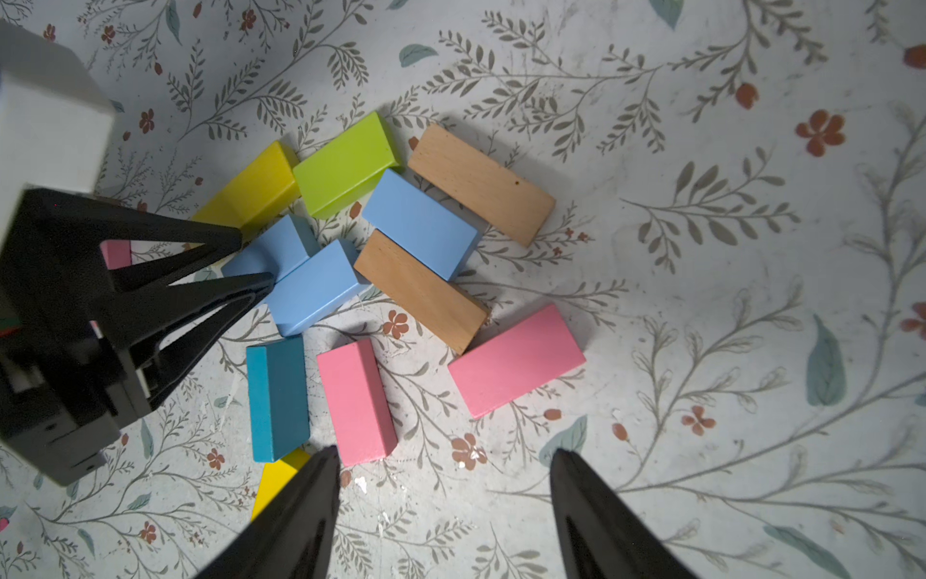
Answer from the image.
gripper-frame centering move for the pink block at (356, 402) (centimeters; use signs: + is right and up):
-5.3, -4.7
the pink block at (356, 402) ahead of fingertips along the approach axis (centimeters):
7.0
